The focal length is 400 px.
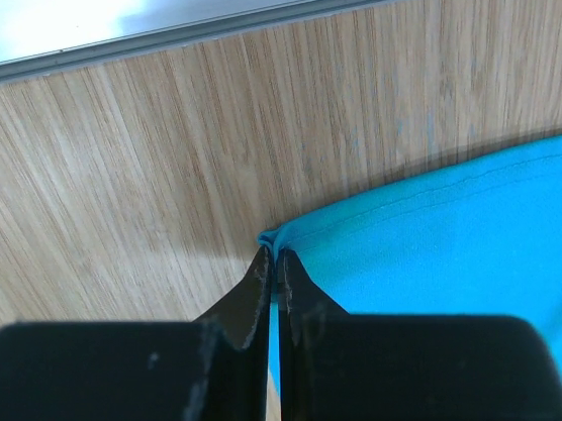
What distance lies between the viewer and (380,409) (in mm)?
30

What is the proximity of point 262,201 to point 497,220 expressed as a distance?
0.328ft

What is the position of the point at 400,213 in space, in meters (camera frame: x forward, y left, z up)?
(0.153, -0.047, -0.001)

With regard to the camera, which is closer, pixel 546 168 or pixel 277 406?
pixel 546 168

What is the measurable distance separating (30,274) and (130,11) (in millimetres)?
94

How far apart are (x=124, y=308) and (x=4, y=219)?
5.1 cm

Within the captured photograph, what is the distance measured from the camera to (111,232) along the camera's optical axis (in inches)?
5.38

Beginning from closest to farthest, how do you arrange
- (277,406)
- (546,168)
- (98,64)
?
(98,64) < (546,168) < (277,406)

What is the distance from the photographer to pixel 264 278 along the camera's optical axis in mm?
113

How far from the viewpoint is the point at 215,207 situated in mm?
140

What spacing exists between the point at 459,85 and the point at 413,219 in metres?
0.052

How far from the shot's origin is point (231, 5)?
0.123 metres

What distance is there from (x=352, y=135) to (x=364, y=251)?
0.048 meters

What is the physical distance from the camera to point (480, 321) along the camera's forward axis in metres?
0.034

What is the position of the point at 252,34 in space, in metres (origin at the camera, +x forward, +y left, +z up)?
(0.117, 0.009, 0.052)

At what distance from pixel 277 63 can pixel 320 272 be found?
8.1 cm

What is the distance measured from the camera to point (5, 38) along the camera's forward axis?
0.116 m

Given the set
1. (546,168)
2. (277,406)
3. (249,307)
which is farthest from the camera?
(277,406)

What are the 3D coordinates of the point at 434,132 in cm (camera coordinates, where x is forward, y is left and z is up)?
(14.3, -5.6, 2.8)

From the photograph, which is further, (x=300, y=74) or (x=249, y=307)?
(x=300, y=74)

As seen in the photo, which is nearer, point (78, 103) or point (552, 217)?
point (78, 103)

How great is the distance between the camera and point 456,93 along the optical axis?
0.138 m

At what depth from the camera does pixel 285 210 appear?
0.145 meters
